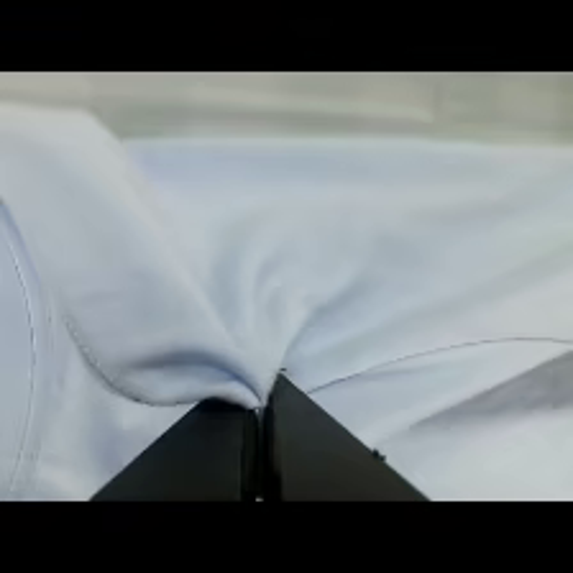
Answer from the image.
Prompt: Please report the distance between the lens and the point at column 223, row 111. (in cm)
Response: Approximately 25.0 centimetres.

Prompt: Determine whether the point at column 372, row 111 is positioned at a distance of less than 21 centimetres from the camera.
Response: No.

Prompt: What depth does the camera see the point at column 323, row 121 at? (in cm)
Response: Approximately 26.6 centimetres.

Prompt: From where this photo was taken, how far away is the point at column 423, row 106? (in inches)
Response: Approximately 11.1 inches.

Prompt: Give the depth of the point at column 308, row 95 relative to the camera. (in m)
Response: Approximately 0.262 metres.

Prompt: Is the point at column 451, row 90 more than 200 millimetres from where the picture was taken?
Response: Yes.

